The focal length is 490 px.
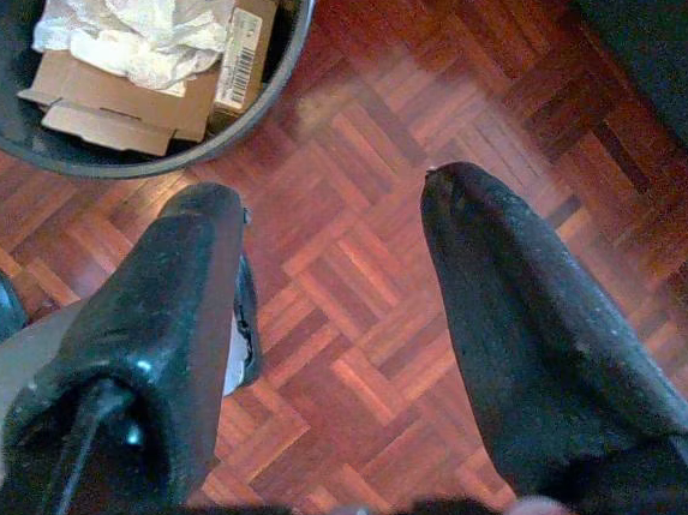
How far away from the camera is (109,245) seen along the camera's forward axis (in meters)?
0.618

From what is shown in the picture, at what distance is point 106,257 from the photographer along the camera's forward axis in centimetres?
62.0

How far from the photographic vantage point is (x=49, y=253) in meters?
0.613

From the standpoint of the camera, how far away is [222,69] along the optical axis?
45.5 cm

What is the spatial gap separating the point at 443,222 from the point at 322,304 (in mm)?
588

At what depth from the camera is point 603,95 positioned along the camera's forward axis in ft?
2.209

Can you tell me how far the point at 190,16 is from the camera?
0.449 metres

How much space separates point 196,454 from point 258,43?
467 mm

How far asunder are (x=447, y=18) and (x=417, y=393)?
508 mm

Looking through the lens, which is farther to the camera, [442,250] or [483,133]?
[483,133]

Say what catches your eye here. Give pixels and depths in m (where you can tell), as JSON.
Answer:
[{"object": "bin", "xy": [269, 77]}, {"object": "parquet", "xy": [354, 313], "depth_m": 0.673}]

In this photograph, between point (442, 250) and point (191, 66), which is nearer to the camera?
point (442, 250)

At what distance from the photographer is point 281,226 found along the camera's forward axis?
2.138 ft

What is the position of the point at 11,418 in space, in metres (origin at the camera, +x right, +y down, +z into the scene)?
(-0.042, 0.020, 0.060)

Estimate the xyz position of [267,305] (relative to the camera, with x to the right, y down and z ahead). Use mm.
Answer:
(-105, 65, 664)

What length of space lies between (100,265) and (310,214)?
0.921 feet

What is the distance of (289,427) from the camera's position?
2.243 feet

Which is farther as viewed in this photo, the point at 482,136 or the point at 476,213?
the point at 482,136
